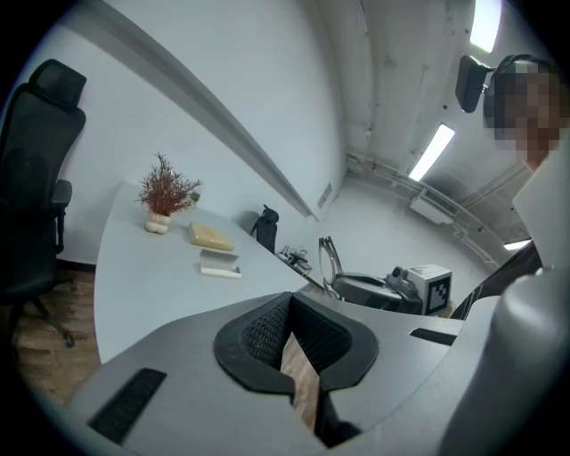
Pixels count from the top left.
Tell me if the case at pixel (219, 264) is nearer to the camera than 0.9 metres.
=> yes
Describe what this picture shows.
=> A fisheye view of an office shows a pale desk with a reddish dried plant in a small vase, a yellowish object and an open white case, with office chairs nearby, a person with a blurred face at the right and a dark gripper in the foreground.
Camera-to-point at (204, 261) range, in m? Just the number.
=> 0.451
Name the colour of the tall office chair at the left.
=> Black.
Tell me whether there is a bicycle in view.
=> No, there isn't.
So how far away from us is the point at (329, 341) in this picture, in m? Just the number.
=> 0.061
The small dried plant at pixel (164, 192) vs the point at (305, 168): is the first one nearer the camera?
=> yes
